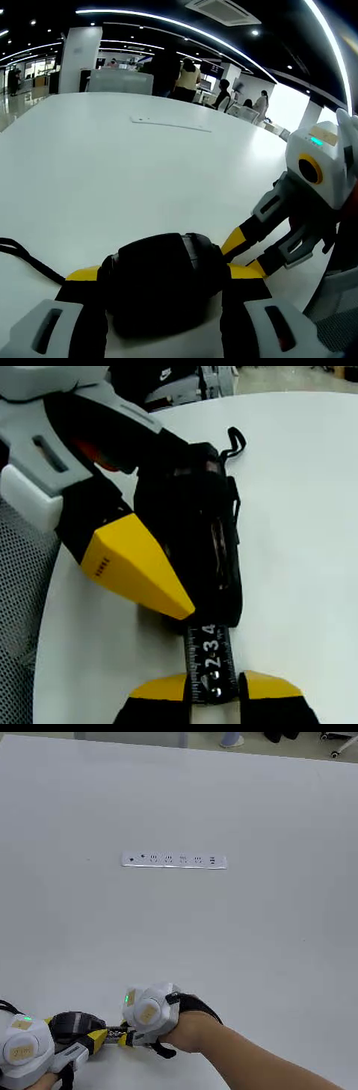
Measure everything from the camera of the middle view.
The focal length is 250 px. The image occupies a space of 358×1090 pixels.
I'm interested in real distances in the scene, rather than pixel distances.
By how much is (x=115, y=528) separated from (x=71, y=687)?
11.9 centimetres

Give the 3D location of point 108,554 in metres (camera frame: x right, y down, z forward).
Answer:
(-0.026, 0.003, 0.088)

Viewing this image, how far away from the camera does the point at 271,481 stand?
0.702 ft

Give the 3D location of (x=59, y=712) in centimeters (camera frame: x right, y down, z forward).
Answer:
(-8.5, 10.8, 12.4)

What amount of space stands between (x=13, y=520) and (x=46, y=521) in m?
0.170

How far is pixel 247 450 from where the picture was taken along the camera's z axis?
259 millimetres

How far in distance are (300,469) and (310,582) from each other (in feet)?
0.430

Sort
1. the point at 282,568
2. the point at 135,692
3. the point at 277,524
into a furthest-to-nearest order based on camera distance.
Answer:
the point at 277,524 → the point at 282,568 → the point at 135,692

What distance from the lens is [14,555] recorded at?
199 mm

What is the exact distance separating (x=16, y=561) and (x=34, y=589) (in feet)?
0.106

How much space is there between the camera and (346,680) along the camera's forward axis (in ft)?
0.316

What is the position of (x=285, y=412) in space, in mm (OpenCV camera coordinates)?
(156, -209, 320)

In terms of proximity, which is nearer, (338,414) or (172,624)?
(172,624)

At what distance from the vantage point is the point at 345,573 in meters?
0.137

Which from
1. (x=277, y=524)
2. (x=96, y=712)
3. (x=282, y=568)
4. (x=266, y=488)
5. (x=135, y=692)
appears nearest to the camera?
(x=135, y=692)

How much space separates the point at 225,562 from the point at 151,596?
0.038 metres

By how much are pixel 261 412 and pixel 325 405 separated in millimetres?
131

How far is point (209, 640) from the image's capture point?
11.6cm

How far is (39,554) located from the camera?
22.3 cm

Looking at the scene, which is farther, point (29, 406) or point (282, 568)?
point (282, 568)

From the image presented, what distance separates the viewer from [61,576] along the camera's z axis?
0.202 m

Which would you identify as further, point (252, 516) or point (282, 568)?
point (252, 516)

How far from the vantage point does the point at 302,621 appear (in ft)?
0.416
